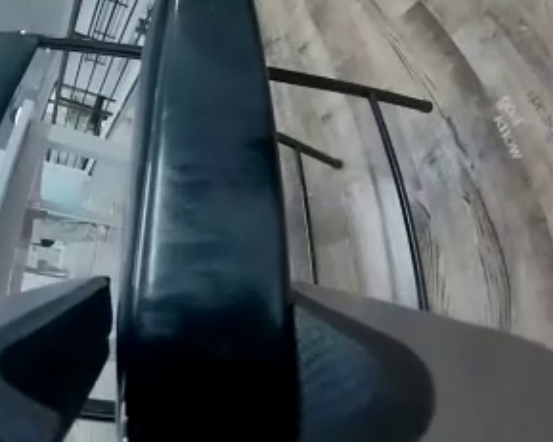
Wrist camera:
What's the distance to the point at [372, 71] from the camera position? Roughly 0.698m.
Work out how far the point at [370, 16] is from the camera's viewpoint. That's 0.691m.
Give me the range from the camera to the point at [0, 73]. Roughly 0.201m from the viewpoint.
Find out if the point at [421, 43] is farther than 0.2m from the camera Yes.
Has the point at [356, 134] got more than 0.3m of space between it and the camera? Yes.
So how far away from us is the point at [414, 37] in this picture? It's 0.606m away.
